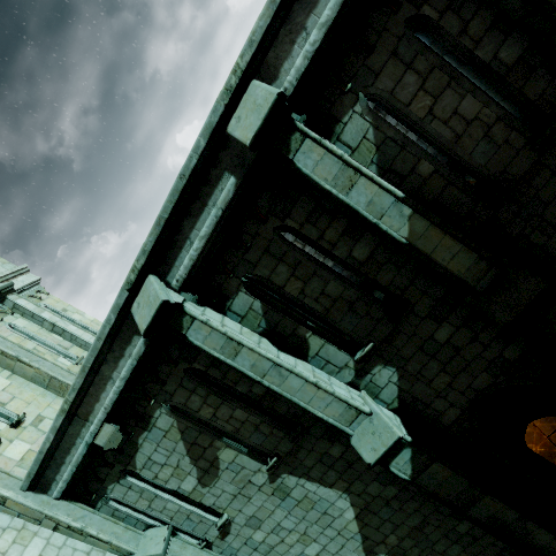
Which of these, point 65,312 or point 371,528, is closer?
point 371,528

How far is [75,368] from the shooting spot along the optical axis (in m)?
11.7

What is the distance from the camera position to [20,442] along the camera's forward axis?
8530 mm

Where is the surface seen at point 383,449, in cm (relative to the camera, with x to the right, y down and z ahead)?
(183, 298, 621)

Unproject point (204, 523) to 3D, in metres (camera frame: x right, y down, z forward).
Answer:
(-1.68, 5.63, 7.87)

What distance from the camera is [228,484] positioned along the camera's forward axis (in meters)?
7.54

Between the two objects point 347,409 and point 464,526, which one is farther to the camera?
point 464,526

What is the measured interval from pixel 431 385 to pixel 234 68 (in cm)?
607

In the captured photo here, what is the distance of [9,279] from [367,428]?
538 inches

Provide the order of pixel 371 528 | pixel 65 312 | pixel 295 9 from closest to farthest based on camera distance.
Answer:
pixel 295 9
pixel 371 528
pixel 65 312

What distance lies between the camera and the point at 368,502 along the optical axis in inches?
296

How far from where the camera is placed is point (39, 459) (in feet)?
22.6

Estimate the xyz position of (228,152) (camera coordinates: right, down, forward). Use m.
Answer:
(-0.73, -1.80, 5.53)

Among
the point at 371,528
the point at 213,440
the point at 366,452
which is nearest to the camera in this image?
the point at 366,452

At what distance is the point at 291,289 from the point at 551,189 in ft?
13.8

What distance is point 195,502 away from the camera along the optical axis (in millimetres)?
7671

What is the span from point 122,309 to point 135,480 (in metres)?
4.20

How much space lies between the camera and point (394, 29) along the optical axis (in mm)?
5347

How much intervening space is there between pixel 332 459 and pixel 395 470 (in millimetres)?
1349

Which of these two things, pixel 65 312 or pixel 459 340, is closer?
pixel 459 340

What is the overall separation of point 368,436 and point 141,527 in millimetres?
5822

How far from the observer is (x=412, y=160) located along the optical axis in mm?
5804

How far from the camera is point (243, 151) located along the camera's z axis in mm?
5524
